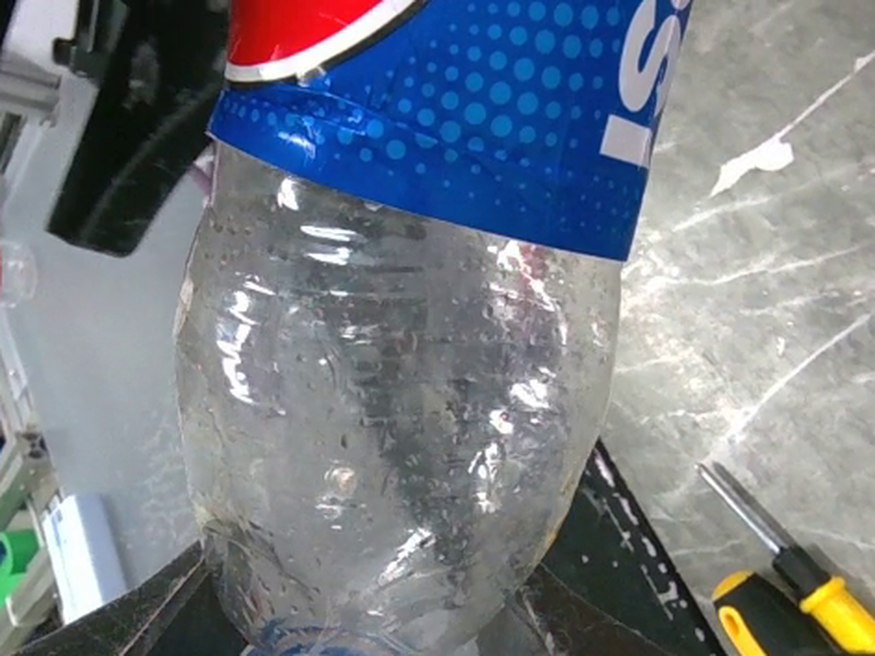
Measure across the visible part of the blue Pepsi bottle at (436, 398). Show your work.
Actual size ≈ 5.3 cm
Endpoints: (179, 352), (598, 427)
Size in the image = √((598 − 179)² + (427 − 352)²) = 426 px
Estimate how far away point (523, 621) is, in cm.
9.6
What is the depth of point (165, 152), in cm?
16.8
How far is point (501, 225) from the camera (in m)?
0.09
